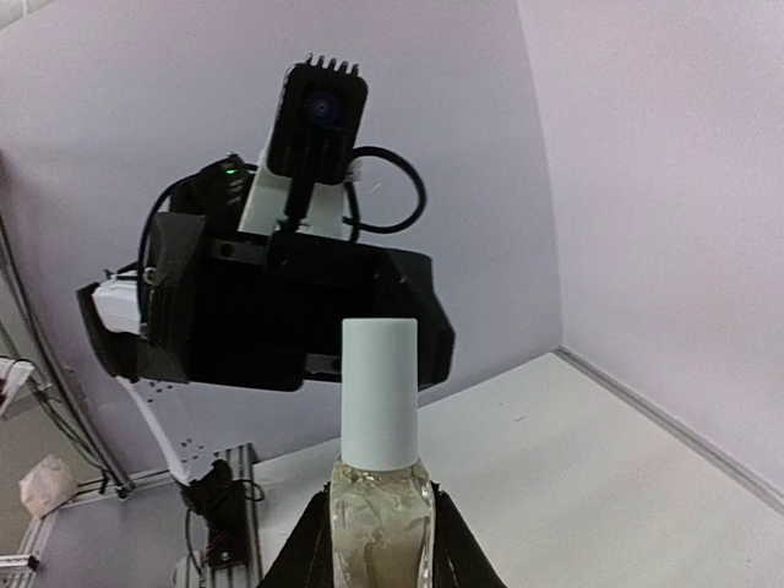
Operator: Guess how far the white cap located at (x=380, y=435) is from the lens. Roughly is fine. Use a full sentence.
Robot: In this image, the depth of the white cap located at (x=380, y=435) is roughly 8 cm.
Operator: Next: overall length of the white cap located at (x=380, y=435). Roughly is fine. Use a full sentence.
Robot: In real life, the white cap located at (x=380, y=435) is about 3 cm long.
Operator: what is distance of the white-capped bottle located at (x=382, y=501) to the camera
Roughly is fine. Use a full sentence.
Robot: Relative to the camera, the white-capped bottle located at (x=382, y=501) sits at a depth of 7 cm.
